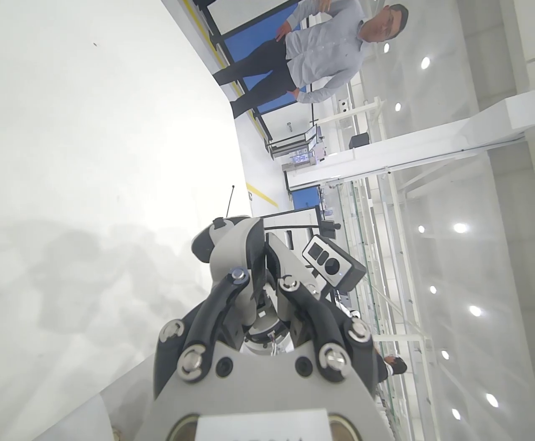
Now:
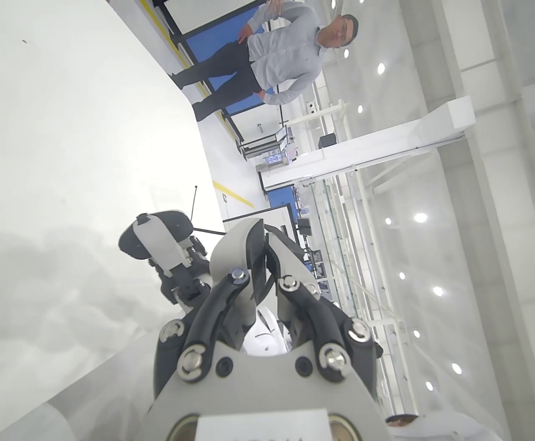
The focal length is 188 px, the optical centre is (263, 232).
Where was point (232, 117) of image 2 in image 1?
[263, 115]
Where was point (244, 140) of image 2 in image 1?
[272, 139]
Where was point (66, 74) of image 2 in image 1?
[125, 74]
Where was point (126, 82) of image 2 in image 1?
[175, 82]
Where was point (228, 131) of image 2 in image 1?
[257, 130]
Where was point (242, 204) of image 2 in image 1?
[266, 203]
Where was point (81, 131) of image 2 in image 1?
[137, 130]
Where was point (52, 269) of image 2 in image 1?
[109, 265]
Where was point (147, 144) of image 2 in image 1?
[191, 143]
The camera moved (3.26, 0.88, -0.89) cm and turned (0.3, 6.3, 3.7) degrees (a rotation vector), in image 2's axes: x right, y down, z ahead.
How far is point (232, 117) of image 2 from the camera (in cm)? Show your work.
Same point in image 1: (263, 115)
Lens distortion: small
With the camera's turn undone = (263, 115) rotated by (-0.3, -6.3, -3.7) degrees = (235, 116)
Disparity in x = 235 − 232 = 3 px, too small to triangulate
Depth ≈ 294.0 cm
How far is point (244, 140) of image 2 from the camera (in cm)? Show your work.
Same point in image 1: (272, 139)
Lens distortion: small
With the camera's turn undone = (272, 139) rotated by (-0.3, -6.3, -3.7) degrees = (245, 140)
Disparity in x = 245 − 244 = 1 px, too small to triangulate
Depth ≈ 365.1 cm
